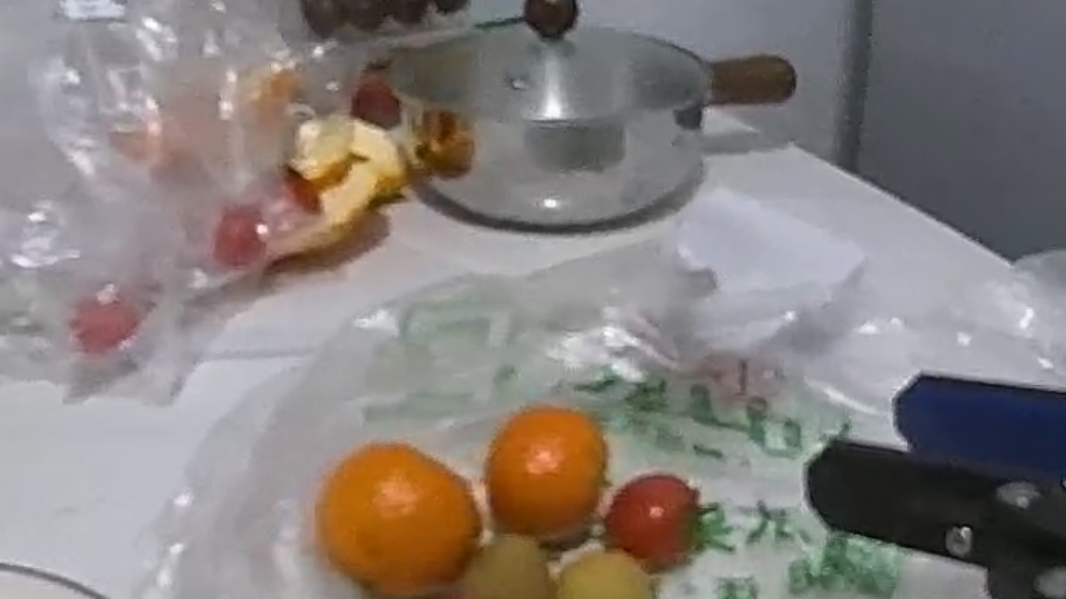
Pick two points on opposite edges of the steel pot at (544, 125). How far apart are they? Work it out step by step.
True size ≈ 16.5 cm
Edges: (391, 62), (702, 163)
Size in pixels = √((702 − 391)² + (163 − 62)²) = 327 px
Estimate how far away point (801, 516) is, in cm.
26.9
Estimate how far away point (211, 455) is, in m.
0.26
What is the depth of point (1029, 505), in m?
0.12
